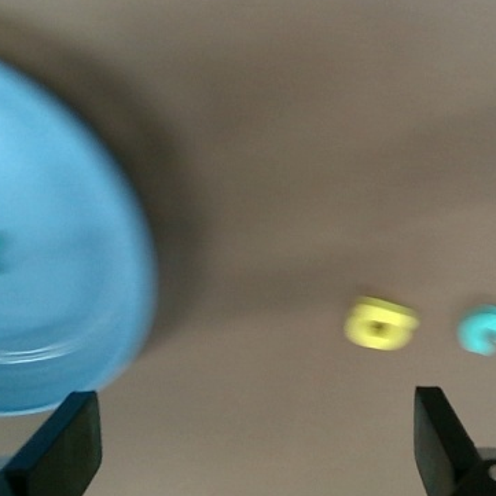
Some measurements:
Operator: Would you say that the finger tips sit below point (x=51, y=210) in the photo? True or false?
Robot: True.
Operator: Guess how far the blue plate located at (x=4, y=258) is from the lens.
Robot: About 25.6 cm from the camera.
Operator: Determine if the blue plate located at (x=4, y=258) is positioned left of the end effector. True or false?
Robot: true
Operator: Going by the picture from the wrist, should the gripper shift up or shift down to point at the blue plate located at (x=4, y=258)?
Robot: Up, in its own frame.
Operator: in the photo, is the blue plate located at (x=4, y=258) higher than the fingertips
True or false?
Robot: True.
